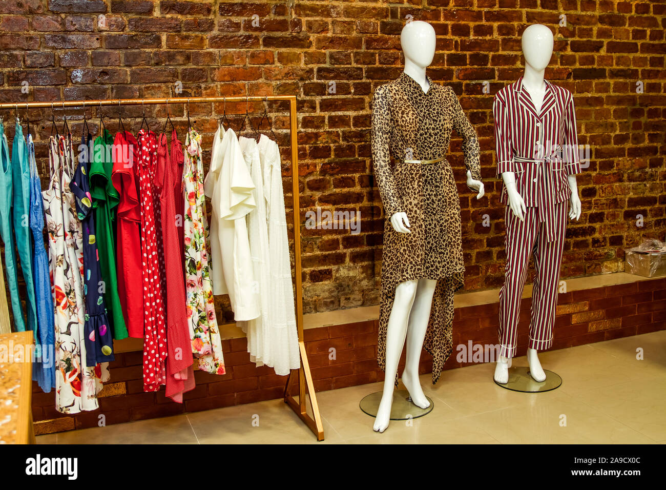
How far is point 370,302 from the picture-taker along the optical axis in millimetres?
3756

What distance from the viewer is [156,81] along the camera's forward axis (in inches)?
125

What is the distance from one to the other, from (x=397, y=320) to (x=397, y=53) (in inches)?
62.1

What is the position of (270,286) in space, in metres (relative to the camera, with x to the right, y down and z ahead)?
(-0.27, 0.18, 2.80)

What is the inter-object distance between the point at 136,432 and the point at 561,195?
7.79 feet

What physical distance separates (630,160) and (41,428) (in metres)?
3.88

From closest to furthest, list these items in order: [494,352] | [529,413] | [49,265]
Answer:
[49,265] → [529,413] → [494,352]

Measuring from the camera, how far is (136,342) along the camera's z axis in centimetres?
302

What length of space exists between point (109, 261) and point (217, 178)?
56 cm

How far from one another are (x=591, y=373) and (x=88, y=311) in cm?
265

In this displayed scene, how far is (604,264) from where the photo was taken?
434 centimetres

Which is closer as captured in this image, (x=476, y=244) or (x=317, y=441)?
(x=317, y=441)

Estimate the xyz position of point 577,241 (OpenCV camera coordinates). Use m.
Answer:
(1.61, -0.03, 4.25)

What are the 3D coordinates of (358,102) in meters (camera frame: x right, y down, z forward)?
(0.14, -0.79, 3.58)

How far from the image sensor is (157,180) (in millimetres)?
2658

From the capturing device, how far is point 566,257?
423 centimetres

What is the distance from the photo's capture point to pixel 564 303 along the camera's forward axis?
394 centimetres

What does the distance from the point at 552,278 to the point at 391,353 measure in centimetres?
102

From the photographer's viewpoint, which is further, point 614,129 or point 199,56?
point 614,129

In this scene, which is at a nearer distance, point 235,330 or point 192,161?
point 192,161

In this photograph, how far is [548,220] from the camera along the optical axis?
3.28m

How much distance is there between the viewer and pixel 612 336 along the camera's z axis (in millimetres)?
4129

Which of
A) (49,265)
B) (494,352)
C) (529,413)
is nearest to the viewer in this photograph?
(49,265)
